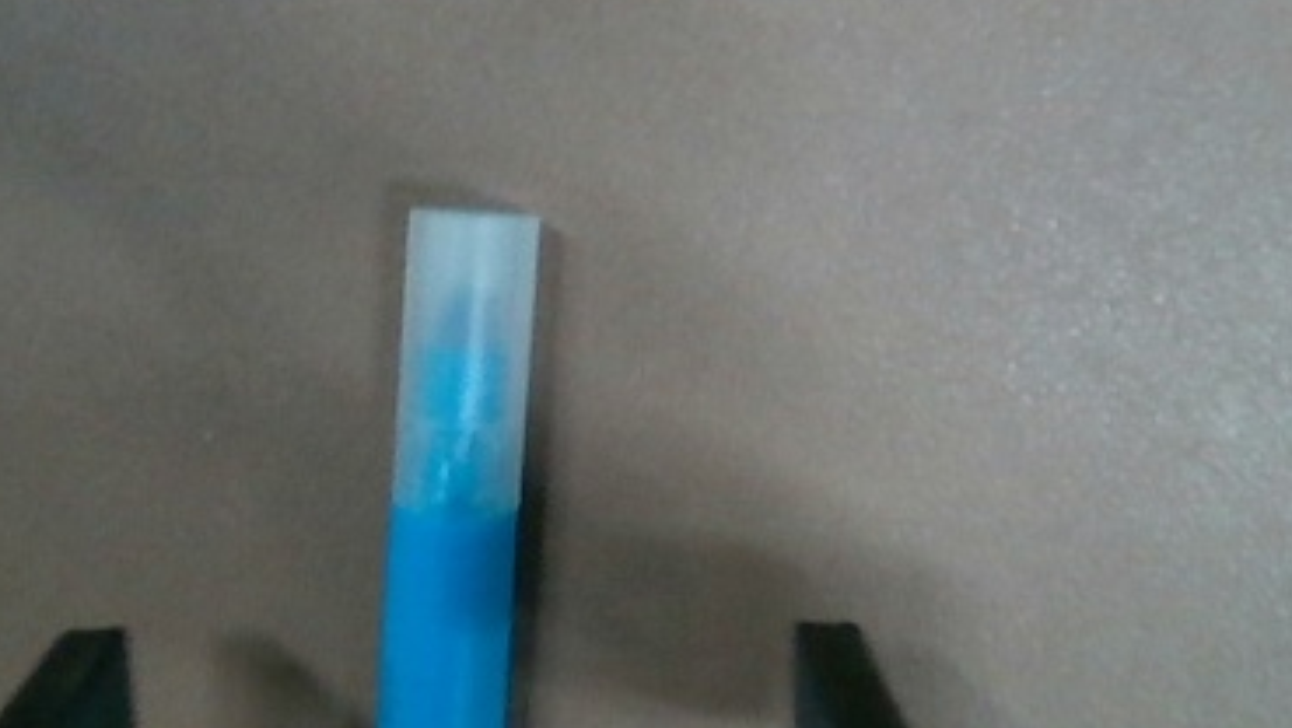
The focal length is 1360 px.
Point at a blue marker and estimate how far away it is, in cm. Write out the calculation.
Location: (467, 274)
Edge pixels: (387, 609), (509, 616)
Size in pixels = sqrt((509 - 387)^2 + (616 - 609)^2) = 122 px
True size ≈ 1.4 cm
Depth = focal length * true size / size in pixels = 1360 * 1.4 / 122 = 15.6 cm
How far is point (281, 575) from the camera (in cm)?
16.9
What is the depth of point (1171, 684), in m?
0.158
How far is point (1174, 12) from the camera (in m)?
0.157
